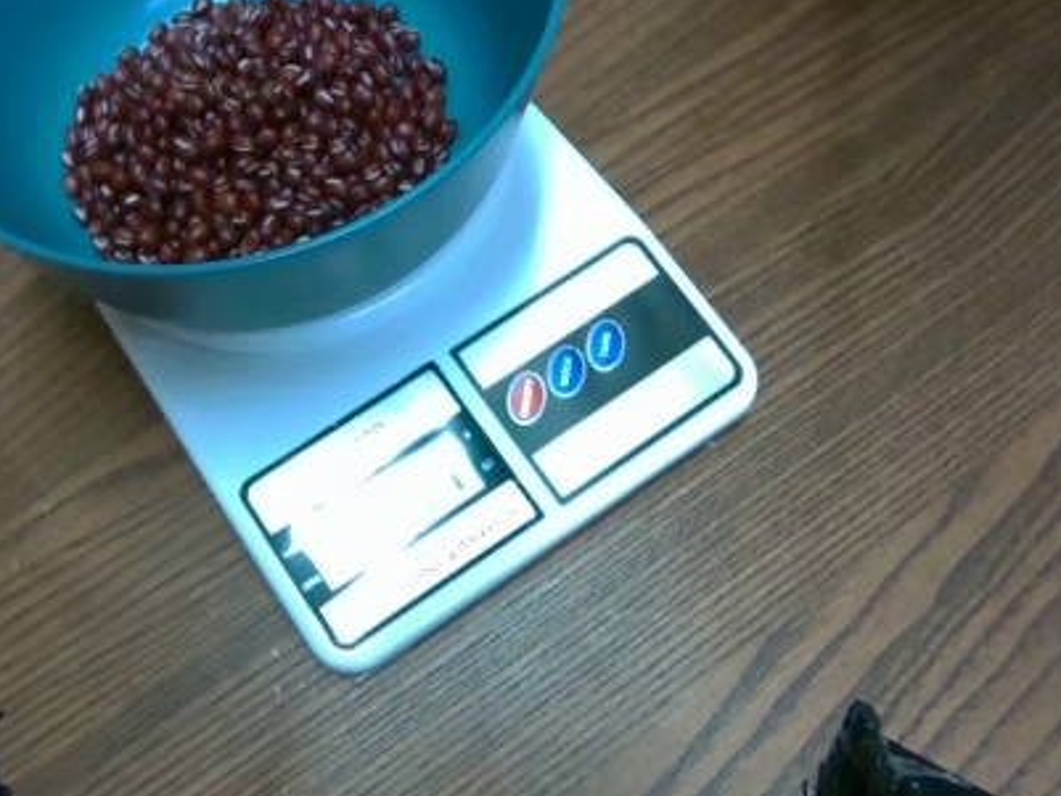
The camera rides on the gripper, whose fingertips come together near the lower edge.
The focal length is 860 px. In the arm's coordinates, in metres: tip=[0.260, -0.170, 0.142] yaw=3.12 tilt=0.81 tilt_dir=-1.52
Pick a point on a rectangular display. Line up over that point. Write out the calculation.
Rectangular display: pixel (392, 501)
Where the gripper would land: (457, 780)
Gap right in the picture: about -0.018 m
Gap up in the picture: about 0.075 m
Picture right, in the arm's axes = (cos(yaw), sin(yaw)) = (cos(3.12), sin(3.12)) = (-1.000, 0.022)
Picture up, in the arm's axes = (-sin(yaw), cos(yaw)) = (-0.022, -1.000)
Move = gap right * picture right + gap up * picture up = -0.018 * (-1.000, 0.022) + 0.075 * (-0.022, -1.000) = (0.016, -0.075) m
Goal = tip + move = (0.260, -0.170) + (0.016, -0.075) = (0.276, -0.245) m
Distance to move = sqrt(0.016^2 + (-0.075)^2) = 0.077 m
Lined up already (within 0.02 m)? 0.077 >= 0.02, so no
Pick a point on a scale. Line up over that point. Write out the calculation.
Scale: pixel (414, 435)
Where the gripper would land: (457, 780)
Gap right in the picture: about -0.012 m
Gap up in the picture: about 0.094 m
Picture right, in the arm's axes = (cos(yaw), sin(yaw)) = (cos(3.12), sin(3.12)) = (-1.000, 0.022)
Picture up, in the arm's axes = (-sin(yaw), cos(yaw)) = (-0.022, -1.000)
Move = gap right * picture right + gap up * picture up = -0.012 * (-1.000, 0.022) + 0.094 * (-0.022, -1.000) = (0.010, -0.094) m
Goal = tip + move = (0.260, -0.170) + (0.010, -0.094) = (0.270, -0.264) m
Distance to move = sqrt(0.010^2 + (-0.094)^2) = 0.095 m
Lined up already (within 0.02 m)? 0.095 >= 0.02, so no
